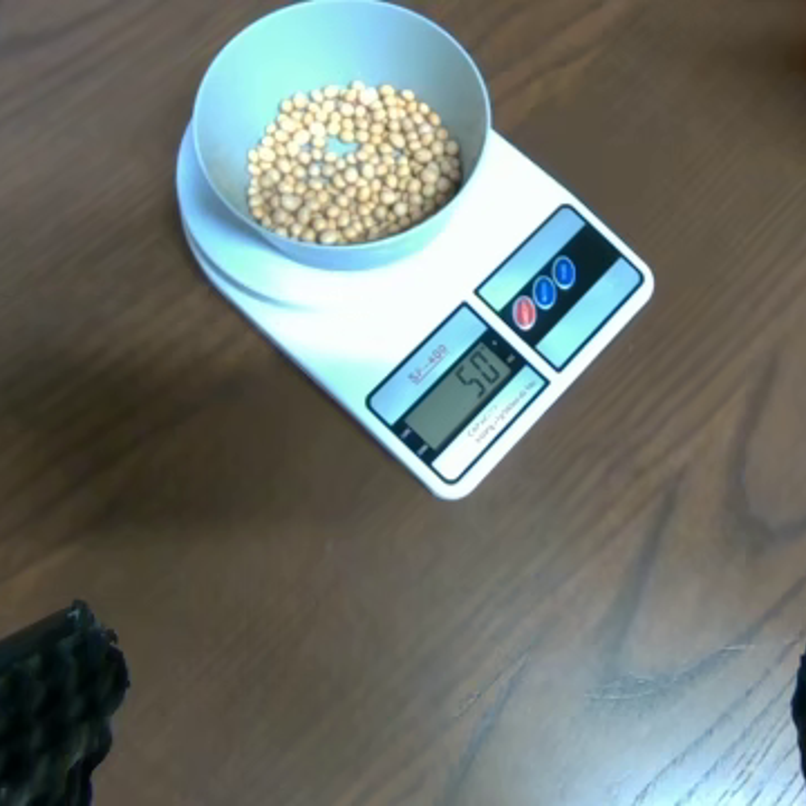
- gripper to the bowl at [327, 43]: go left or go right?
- left
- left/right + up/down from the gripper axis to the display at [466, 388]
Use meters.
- 0.002 meters right, then 0.069 meters down
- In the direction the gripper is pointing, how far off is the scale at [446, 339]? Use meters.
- 0.245 meters
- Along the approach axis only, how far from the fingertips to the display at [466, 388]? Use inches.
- 9.2 inches
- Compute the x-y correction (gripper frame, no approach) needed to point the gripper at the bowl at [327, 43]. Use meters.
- 0.061 meters left, then 0.074 meters up
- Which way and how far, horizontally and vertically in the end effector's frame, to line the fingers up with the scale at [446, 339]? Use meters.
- 0.008 meters left, then 0.050 meters down
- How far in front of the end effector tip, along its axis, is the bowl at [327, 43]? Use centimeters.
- 29.3 centimeters
